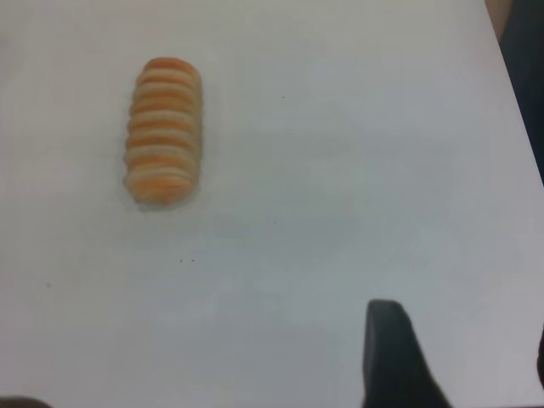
Q: Estimate, in the real 3D scene, the distance from the bread at <163, 131> to pixel <147, 357>. (Unit: millimetres)
A: approximately 185 millimeters
Q: Estimate, in the real 3D scene, the distance from pixel <238, 262> to pixel <32, 218>. (Unit: millimetres)
A: approximately 181 millimeters
Q: Estimate, in the real 3D scene, the distance from pixel <327, 87> to pixel <483, 82>. (Unit: millimetres)
A: approximately 160 millimeters
Q: Estimate, in the real 3D scene, the distance from pixel <438, 238> to pixel <336, 316>. (Unit: millimetres)
A: approximately 117 millimeters
Q: Tell me the distance from the camera to pixel <147, 357>. (Unit: millimetres)
A: approximately 401 millimeters
Q: Depth reading at the bread at <163, 131>? (Unit: millimetres)
A: approximately 440 millimeters
